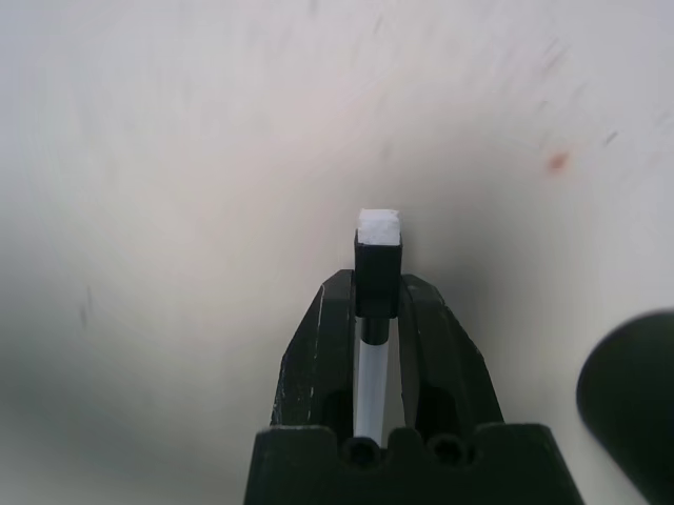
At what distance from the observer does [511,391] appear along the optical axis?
149mm

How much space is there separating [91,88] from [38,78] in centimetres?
1.5

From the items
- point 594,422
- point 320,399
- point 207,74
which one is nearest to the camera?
point 320,399

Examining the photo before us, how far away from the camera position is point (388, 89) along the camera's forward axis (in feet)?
0.405

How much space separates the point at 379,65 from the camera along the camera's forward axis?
0.399 feet

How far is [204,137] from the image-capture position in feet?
0.407

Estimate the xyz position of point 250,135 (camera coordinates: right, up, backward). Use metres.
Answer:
(-0.025, 0.035, -0.125)

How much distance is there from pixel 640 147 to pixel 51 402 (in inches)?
8.44

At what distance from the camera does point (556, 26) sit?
0.121 m

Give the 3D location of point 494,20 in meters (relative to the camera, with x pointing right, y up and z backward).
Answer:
(0.047, 0.067, -0.120)

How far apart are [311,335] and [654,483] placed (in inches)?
4.60

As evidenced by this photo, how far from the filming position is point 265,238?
0.132 m

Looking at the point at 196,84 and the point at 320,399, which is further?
the point at 196,84

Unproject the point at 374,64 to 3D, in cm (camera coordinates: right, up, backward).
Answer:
(1.2, 5.5, -12.2)

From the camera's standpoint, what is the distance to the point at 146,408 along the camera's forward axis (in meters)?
0.144

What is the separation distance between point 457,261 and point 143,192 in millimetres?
102

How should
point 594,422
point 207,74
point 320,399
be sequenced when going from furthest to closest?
point 594,422 → point 207,74 → point 320,399

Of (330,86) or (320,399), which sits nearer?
(320,399)

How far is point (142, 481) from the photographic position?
5.96 inches

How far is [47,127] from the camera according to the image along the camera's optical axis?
0.122 meters

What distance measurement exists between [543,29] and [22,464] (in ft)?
0.745

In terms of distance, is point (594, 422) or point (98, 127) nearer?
point (98, 127)
